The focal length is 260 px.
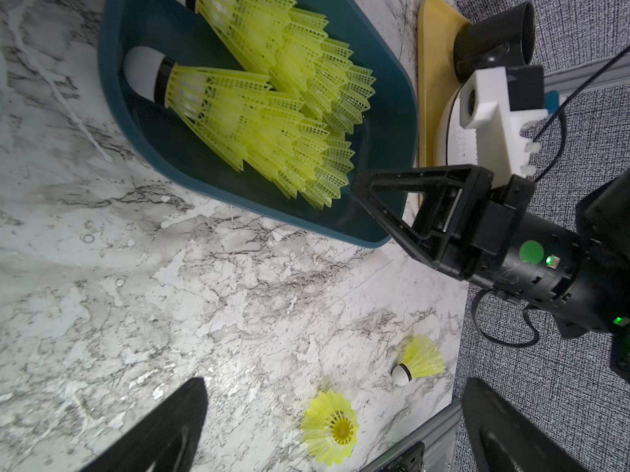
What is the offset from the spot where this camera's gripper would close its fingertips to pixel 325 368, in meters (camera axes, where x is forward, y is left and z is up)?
(0.213, -0.007, -0.094)

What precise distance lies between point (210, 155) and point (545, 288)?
0.244m

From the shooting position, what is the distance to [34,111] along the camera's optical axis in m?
0.148

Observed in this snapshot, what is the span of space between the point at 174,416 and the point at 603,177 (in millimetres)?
769

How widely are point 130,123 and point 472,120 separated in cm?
20.6

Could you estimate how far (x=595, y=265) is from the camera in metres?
0.151

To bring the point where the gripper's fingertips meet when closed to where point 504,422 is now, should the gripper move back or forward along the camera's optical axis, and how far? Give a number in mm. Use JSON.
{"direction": "back", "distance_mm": 26}

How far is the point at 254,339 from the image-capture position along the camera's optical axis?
0.243 metres

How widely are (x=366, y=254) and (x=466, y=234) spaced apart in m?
0.181

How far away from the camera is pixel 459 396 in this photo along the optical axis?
62.1cm

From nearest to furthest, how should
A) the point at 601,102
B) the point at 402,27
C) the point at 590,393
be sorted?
the point at 402,27 < the point at 590,393 < the point at 601,102

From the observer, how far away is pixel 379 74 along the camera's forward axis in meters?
0.250

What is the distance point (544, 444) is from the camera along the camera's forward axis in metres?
0.060

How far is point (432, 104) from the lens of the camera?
395 mm

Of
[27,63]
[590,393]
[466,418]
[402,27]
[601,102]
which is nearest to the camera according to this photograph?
[466,418]

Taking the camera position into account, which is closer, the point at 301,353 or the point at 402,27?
the point at 301,353

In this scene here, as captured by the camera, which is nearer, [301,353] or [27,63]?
[27,63]

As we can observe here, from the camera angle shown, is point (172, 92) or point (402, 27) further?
point (402, 27)

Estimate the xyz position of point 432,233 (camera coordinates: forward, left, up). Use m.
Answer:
(0.167, -0.077, 0.001)

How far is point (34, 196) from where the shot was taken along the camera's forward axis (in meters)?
0.150

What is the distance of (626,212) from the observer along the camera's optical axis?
13.9 centimetres

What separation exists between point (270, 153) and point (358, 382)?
0.305 meters

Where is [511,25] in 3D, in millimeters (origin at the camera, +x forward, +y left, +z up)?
(369, -283, 283)

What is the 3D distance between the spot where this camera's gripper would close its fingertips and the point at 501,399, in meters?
0.055

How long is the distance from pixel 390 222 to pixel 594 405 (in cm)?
64.1

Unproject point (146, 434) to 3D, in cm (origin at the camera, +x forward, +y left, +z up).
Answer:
(6.9, 4.3, -4.7)

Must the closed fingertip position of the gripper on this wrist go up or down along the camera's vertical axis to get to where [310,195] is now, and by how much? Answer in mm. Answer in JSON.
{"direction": "up", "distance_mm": 82}
